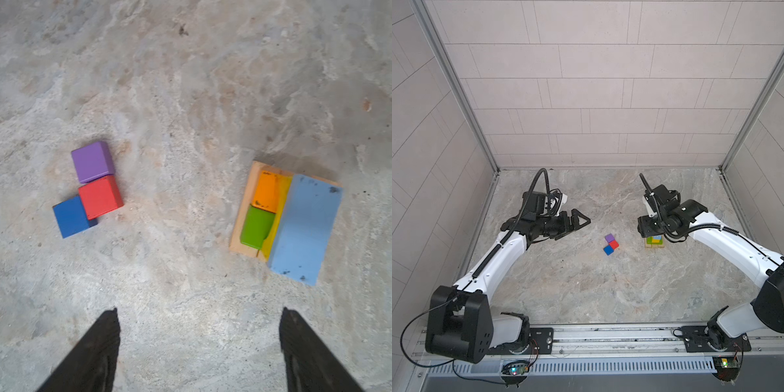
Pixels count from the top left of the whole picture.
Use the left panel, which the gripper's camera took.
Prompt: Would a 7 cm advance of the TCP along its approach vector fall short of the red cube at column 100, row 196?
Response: Yes

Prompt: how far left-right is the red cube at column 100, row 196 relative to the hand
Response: Left 8.7 cm

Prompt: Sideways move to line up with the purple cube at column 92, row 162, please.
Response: Left 9.4 cm

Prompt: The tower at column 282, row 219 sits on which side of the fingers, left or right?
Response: Right

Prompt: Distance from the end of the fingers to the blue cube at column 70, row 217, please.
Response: 18.9 cm

